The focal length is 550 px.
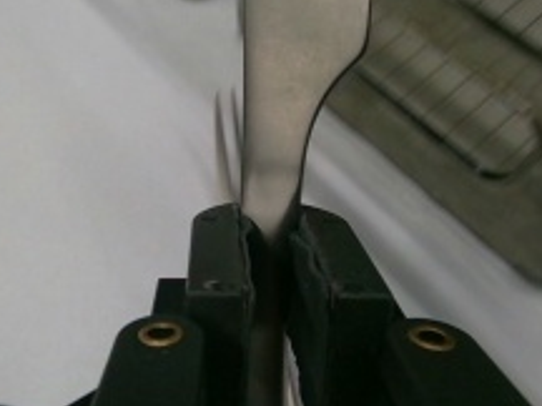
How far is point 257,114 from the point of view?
95 mm

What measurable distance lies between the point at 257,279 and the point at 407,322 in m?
0.029

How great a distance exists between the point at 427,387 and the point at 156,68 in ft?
0.570

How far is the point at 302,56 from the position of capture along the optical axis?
0.093 meters

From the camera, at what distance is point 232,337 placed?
74mm

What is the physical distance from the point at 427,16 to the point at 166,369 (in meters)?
0.111

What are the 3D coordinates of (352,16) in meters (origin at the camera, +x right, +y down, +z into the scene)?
(0.013, -0.031, 0.092)

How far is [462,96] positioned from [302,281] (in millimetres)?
147

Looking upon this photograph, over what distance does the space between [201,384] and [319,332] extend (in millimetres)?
22

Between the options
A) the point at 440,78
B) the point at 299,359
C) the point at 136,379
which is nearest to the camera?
the point at 136,379

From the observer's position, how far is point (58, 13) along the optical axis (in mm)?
219

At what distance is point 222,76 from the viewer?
0.678 feet

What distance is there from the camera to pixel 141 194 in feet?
0.611

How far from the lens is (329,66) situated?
94mm

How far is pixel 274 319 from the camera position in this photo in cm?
9.4

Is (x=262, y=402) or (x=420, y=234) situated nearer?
(x=262, y=402)

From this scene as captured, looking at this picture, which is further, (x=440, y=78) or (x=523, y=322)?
(x=440, y=78)

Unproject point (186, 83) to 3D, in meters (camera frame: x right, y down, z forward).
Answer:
(-0.032, -0.045, 0.205)

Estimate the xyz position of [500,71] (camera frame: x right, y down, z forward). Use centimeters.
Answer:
(5.2, -3.0, 13.2)

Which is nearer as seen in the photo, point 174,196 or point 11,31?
point 174,196

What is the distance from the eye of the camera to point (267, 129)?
9.6cm

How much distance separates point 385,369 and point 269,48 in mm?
54

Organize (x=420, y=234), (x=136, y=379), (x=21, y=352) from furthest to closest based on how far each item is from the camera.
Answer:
(x=420, y=234) > (x=21, y=352) > (x=136, y=379)
